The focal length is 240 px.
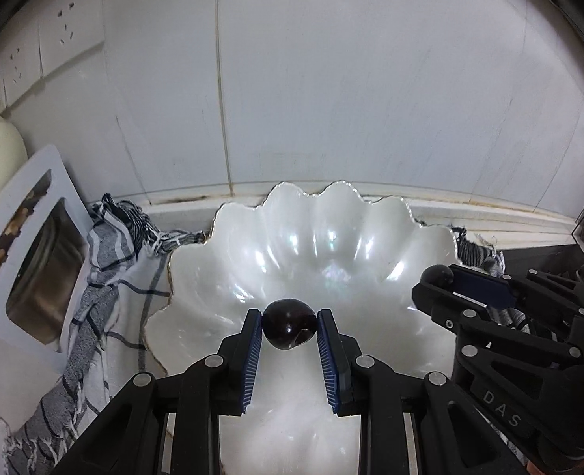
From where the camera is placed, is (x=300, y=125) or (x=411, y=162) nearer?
(x=300, y=125)

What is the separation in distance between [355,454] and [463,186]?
0.347 meters

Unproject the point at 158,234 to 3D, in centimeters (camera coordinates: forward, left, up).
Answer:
(23.8, 14.6, 0.6)

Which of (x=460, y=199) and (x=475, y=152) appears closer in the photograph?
(x=475, y=152)

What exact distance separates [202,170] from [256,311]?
0.592ft

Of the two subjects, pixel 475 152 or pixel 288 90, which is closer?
pixel 288 90

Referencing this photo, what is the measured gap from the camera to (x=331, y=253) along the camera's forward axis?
25.1 centimetres

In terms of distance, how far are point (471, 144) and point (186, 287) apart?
350 mm

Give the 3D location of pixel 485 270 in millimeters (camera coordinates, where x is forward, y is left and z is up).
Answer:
(228, -240, -36)

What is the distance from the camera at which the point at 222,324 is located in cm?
18.3

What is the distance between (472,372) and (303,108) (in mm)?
226

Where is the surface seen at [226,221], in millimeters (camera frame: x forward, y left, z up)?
(207, 57, 14)

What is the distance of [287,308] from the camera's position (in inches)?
4.63

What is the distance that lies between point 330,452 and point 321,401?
0.150 feet

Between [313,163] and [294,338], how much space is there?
188 millimetres

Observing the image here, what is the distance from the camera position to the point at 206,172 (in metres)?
0.241

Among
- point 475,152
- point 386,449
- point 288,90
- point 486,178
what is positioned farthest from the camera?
point 486,178

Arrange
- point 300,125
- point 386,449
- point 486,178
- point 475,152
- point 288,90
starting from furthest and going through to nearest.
point 486,178 > point 475,152 > point 300,125 > point 288,90 > point 386,449

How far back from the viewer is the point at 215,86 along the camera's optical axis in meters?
0.175

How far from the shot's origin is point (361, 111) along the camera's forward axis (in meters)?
0.206

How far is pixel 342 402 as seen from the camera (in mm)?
58

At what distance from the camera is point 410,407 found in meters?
0.056

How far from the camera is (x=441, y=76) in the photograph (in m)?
0.170
